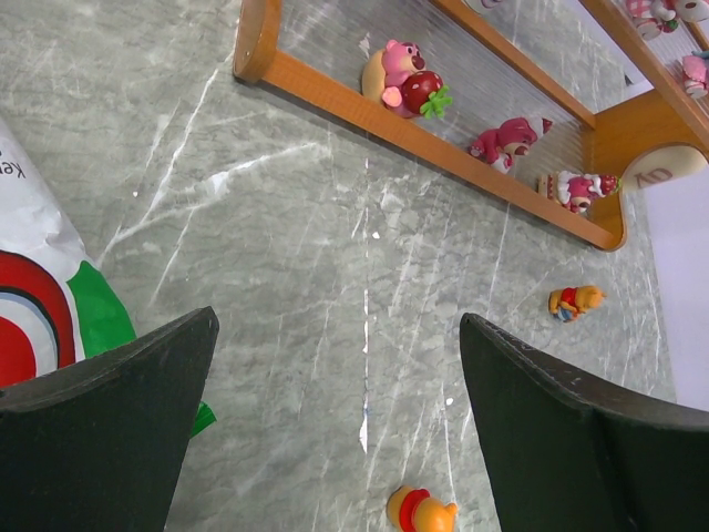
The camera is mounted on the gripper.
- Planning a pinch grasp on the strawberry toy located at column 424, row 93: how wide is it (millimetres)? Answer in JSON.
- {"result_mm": 32}
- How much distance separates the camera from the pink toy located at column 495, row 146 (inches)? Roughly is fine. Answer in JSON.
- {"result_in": 16}
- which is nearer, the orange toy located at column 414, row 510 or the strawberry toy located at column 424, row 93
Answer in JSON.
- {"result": "orange toy"}
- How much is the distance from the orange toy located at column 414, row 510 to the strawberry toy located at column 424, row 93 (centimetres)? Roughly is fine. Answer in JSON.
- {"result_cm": 28}
